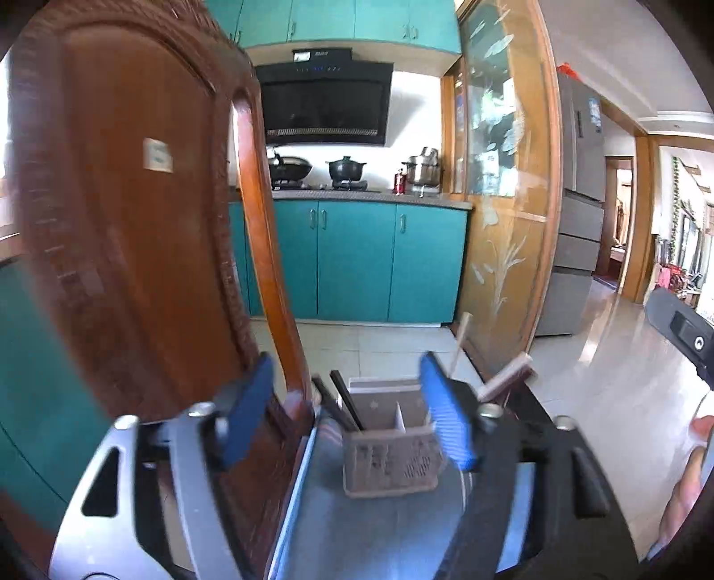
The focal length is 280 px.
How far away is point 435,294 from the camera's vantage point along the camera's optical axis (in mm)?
1602

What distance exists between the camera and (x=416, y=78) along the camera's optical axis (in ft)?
5.28

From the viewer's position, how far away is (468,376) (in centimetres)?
122.4

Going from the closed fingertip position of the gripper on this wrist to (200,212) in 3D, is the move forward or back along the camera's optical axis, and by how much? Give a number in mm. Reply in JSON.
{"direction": "forward", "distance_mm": 60}

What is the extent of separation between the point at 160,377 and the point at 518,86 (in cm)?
142.5

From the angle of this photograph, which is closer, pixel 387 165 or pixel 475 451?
pixel 475 451

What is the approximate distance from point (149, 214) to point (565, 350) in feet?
6.89

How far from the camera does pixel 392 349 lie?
4.847 ft

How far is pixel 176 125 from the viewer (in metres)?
0.15

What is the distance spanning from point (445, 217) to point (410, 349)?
76.6 centimetres

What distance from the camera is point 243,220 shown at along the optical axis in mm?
1437

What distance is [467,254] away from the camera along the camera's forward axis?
4.939ft

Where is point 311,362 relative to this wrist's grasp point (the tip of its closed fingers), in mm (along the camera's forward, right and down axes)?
(1206, -174, 338)

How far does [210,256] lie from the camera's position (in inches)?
8.05

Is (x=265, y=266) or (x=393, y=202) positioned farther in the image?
(x=393, y=202)

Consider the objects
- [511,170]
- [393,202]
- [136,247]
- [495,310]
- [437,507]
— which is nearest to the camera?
[136,247]

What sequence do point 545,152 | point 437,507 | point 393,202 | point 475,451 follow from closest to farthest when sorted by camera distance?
point 475,451 < point 437,507 < point 545,152 < point 393,202

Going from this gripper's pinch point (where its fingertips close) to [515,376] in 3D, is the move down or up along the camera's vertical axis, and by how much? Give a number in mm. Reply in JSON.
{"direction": "down", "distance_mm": 49}

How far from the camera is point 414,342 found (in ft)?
5.05

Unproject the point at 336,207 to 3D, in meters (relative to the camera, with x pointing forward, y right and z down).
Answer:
(1.431, -0.052, -0.430)

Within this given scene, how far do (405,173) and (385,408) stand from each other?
177.1cm

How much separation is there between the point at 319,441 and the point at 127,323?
343 mm

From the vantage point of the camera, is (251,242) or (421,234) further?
(421,234)

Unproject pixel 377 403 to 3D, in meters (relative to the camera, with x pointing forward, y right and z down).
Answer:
(0.317, 0.038, 0.144)

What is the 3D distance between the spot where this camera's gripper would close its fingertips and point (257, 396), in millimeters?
50

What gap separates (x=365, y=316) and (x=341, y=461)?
1.31 meters

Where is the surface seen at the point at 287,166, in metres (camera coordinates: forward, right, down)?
(1.482, -0.347, -0.717)
